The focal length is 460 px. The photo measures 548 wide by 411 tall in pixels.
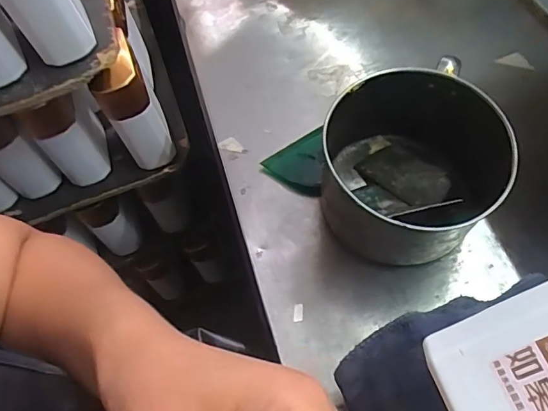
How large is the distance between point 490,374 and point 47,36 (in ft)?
1.492

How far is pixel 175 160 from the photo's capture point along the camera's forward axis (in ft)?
2.021

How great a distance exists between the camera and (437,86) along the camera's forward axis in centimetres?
35.1

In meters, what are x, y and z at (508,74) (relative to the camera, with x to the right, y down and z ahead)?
(0.238, -0.133, 0.454)

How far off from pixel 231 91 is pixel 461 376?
39.9 centimetres

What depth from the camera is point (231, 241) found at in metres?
0.813

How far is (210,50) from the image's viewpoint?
0.525m

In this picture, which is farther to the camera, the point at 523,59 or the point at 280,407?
the point at 523,59

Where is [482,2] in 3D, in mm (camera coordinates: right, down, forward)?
(232, -225, 502)

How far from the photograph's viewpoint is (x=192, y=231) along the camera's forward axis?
2.553 ft

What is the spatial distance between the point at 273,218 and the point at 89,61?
9.04 inches

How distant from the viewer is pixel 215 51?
0.521m

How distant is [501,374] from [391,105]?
25.5 centimetres

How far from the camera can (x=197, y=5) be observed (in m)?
0.563

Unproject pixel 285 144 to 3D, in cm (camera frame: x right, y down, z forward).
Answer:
(1.2, -5.6, 42.5)

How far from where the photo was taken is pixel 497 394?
160 millimetres

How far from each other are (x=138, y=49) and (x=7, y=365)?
0.637 m

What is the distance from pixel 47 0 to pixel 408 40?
1.147 feet

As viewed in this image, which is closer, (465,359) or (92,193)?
(465,359)

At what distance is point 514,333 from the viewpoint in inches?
6.46

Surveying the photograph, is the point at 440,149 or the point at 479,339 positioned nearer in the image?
the point at 479,339

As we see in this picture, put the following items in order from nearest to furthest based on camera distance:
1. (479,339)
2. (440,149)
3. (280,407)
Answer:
(280,407)
(479,339)
(440,149)

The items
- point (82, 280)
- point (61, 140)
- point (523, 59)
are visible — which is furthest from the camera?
point (61, 140)
